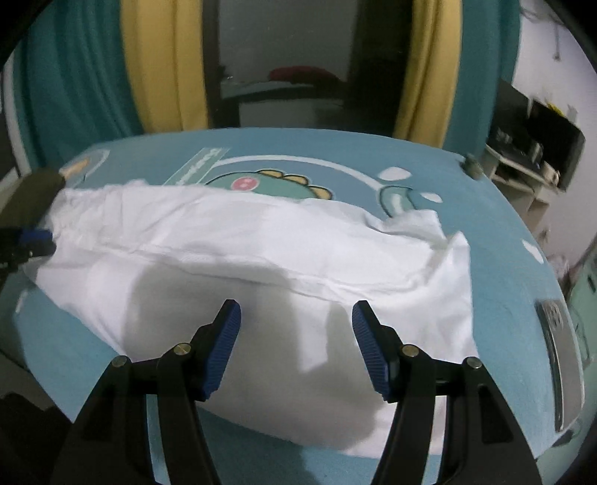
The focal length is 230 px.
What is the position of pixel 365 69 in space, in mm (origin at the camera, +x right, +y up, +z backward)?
(299, 777, -748)

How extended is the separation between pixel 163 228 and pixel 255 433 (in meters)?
0.16

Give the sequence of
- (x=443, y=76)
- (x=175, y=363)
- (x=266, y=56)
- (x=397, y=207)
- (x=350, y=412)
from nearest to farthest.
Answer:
(x=175, y=363) → (x=350, y=412) → (x=397, y=207) → (x=443, y=76) → (x=266, y=56)

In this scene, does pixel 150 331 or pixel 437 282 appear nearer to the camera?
pixel 150 331

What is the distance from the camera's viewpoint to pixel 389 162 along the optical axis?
1.105 feet

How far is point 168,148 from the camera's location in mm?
393

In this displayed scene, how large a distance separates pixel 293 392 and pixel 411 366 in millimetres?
71

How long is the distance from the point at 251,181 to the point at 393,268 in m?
0.20

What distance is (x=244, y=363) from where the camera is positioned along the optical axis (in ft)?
0.38

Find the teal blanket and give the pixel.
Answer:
(496,224)

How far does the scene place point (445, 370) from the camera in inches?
2.51

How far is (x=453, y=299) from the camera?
0.15 meters

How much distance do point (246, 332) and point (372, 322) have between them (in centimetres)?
7.2

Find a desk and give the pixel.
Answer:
(522, 168)

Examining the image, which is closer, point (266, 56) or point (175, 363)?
point (175, 363)

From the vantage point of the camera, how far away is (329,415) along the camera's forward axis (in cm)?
10.1

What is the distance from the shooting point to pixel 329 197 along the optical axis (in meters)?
0.26

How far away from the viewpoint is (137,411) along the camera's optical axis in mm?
45

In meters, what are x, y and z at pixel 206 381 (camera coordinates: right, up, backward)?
(-0.031, -0.045, -0.063)
